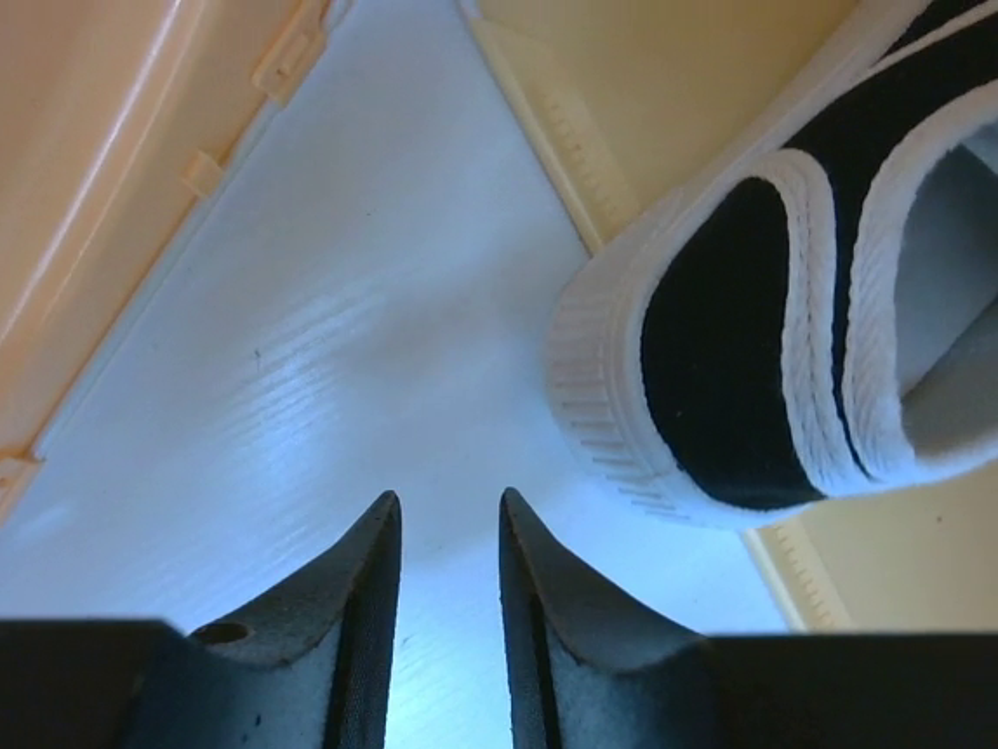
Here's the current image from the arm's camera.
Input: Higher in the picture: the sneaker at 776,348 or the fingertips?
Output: The sneaker at 776,348.
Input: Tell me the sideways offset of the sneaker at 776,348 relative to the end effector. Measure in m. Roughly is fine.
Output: Right by 0.06 metres.
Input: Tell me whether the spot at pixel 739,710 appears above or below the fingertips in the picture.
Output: Below.
